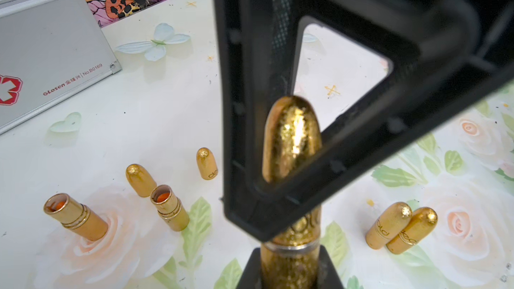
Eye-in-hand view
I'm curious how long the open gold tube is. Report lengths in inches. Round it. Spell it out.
two inches

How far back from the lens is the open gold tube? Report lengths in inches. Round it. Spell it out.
eight inches

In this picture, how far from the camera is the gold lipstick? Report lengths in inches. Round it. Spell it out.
three inches

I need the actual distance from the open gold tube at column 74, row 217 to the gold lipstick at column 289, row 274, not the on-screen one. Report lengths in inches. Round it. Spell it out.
nine inches

